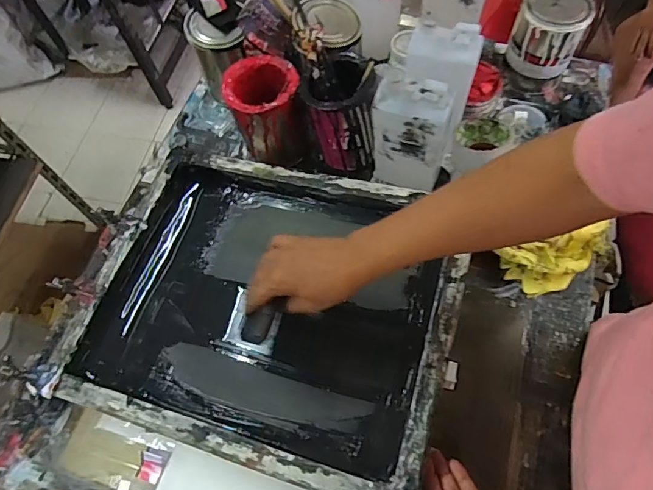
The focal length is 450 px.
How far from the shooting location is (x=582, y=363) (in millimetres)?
599

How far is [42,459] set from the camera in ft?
2.001

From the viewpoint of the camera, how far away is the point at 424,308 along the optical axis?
58.4 centimetres

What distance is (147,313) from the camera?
662 millimetres

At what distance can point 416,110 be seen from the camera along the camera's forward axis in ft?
1.756

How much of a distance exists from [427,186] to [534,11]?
1.068 feet

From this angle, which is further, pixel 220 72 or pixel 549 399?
pixel 220 72

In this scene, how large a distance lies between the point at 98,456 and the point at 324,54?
0.629 m

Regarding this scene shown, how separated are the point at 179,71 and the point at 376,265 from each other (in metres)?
1.783

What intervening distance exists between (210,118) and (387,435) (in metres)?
0.617

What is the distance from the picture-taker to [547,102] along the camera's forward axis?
0.796m

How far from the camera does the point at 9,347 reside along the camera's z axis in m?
1.531

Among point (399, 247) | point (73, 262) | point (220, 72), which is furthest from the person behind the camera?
point (73, 262)

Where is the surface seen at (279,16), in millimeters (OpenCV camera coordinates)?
(-73, -363, 700)

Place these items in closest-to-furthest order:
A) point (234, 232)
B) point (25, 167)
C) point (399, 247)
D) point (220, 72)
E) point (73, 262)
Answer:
point (399, 247), point (234, 232), point (220, 72), point (25, 167), point (73, 262)

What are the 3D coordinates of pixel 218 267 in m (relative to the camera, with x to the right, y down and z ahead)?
(-0.158, 0.032, 0.669)

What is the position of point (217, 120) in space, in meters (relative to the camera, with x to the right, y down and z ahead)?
(-0.199, -0.231, 0.825)

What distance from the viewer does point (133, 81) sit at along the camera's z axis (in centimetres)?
210.0

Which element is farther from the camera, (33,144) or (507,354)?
(33,144)

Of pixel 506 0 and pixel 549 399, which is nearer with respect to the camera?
pixel 549 399

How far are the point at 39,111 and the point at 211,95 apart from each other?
167.1cm

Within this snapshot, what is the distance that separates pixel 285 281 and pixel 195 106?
1.727 ft

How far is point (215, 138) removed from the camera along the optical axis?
0.808 m
